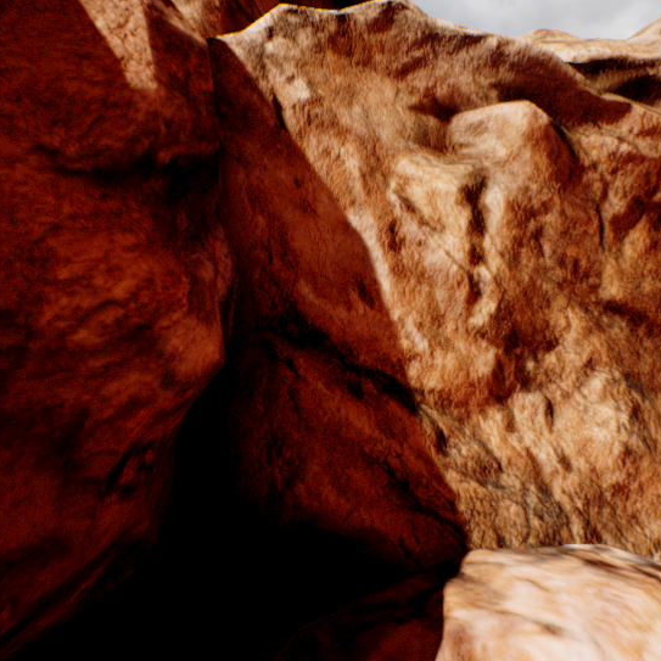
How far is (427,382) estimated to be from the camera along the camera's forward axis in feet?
19.9

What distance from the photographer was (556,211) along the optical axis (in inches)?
263

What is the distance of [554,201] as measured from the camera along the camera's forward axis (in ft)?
21.9

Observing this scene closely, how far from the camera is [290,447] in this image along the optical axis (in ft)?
16.6

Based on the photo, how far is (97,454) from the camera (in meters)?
2.73

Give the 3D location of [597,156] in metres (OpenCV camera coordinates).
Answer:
(4.55, -2.96, 6.99)

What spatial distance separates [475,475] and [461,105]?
244 inches

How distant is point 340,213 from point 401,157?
1487 mm

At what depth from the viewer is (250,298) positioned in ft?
19.3

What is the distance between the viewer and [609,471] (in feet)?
21.0

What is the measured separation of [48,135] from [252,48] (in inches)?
183

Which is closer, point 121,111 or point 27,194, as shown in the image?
point 27,194

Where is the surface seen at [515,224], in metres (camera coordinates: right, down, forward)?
(3.01, -1.71, 6.57)

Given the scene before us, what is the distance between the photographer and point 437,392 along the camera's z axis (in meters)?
6.09

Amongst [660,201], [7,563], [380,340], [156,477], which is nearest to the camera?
[7,563]

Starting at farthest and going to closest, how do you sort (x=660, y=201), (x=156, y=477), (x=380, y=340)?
(x=660, y=201) > (x=380, y=340) > (x=156, y=477)

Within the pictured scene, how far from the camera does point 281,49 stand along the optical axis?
6.27m

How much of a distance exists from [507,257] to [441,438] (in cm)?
310

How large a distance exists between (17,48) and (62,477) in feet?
9.59

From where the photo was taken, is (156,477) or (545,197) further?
(545,197)

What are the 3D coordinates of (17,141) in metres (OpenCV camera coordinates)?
(-1.96, -1.17, 2.43)

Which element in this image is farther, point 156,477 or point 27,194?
point 156,477

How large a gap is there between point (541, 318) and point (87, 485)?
6.68 meters
